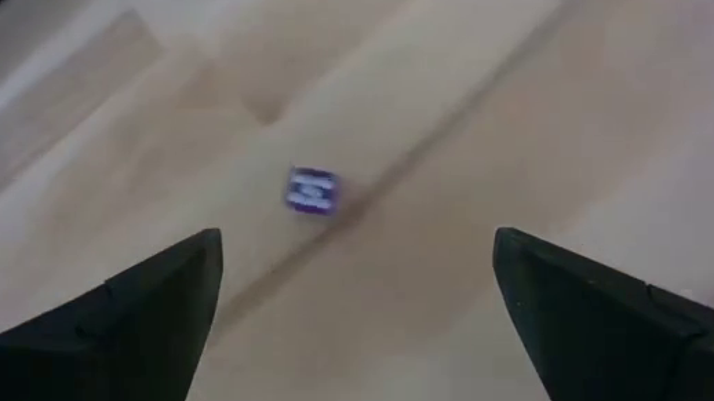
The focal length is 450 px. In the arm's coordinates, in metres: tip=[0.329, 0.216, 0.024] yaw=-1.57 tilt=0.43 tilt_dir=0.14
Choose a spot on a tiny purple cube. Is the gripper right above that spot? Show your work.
Tiny purple cube: at (312, 190)
Going straight down, the gripper lands at: (359, 233)
Error right in the image ~ -0.015 m
Error up in the image ~ 0.014 m
Image right, in the arm's axes = (cos(yaw), sin(yaw)) = (cos(-1.57), sin(-1.57)) = (0.001, -1.000)
Image up, in the arm's axes = (-sin(yaw), cos(yaw)) = (1.000, 0.001)
Move = error right * image right + error up * image up = -0.015 * (0.001, -1.000) + 0.014 * (1.000, 0.001) = (0.014, 0.015) m
Goal = tip + move = (0.329, 0.216) + (0.014, 0.015) = (0.343, 0.231) m
Distance to move = sqrt(0.014**2 + 0.015**2) = 0.021 m
Lined up (within 0.02 m)? 0.021 >= 0.02, so no
